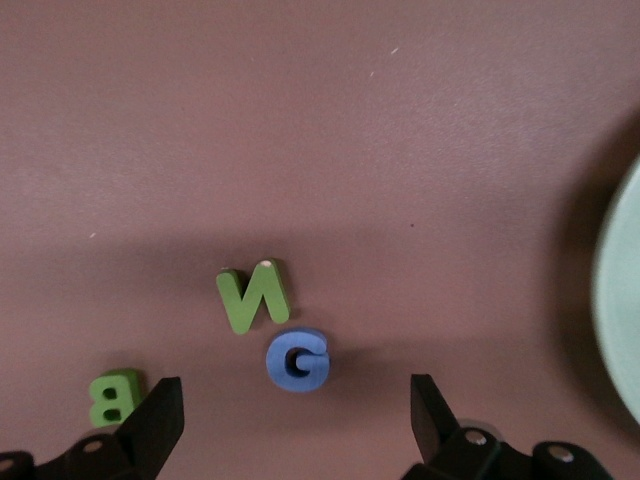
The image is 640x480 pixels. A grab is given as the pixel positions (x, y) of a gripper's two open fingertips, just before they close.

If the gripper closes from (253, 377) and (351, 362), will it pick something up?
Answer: Yes

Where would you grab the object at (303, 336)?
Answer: [[260, 376], [341, 336]]

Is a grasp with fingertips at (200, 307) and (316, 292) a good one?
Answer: Yes

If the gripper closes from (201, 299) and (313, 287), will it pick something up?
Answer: Yes

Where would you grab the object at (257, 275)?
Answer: [[206, 307], [307, 280]]

